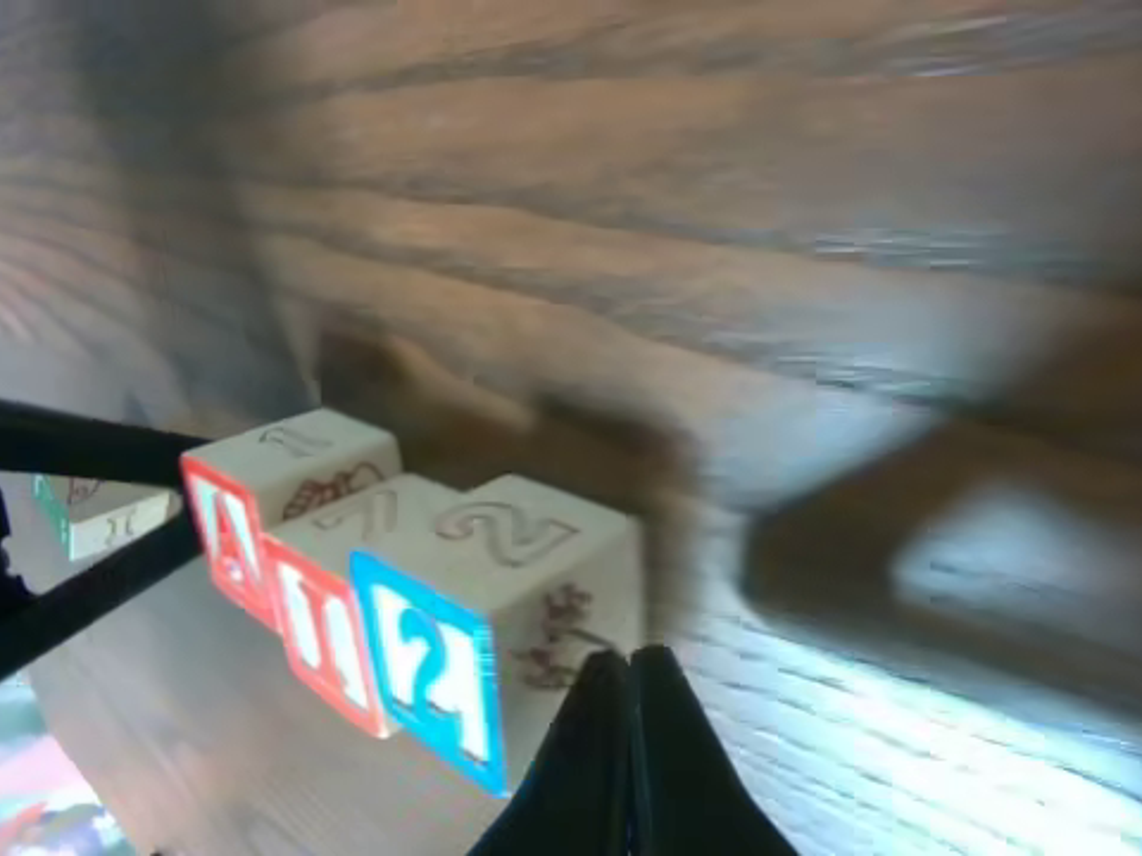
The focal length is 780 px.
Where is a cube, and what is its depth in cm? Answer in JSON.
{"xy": [310, 460], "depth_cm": 13.6}
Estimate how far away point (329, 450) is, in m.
0.14
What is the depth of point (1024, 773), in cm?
8.3
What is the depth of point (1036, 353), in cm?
7.0
